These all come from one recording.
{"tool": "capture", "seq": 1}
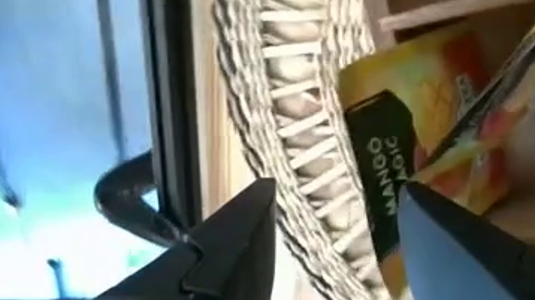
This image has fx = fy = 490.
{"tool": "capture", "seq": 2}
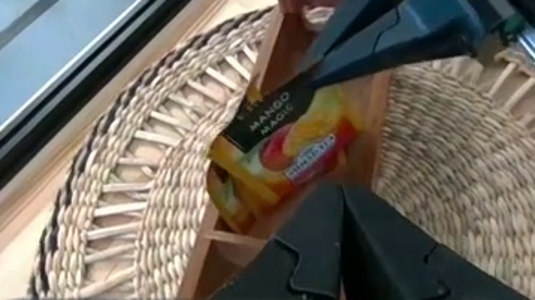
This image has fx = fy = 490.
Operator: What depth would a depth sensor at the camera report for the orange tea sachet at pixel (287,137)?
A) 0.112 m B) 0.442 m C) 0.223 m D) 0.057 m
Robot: C
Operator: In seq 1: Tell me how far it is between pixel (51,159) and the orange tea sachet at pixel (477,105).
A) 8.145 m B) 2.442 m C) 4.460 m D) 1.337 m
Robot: B
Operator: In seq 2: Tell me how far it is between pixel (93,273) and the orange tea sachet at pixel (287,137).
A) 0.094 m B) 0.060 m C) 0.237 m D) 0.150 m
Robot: D
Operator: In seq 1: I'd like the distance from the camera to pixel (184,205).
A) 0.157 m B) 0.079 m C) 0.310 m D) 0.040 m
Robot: C
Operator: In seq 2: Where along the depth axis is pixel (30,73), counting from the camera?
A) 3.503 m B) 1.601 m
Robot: B
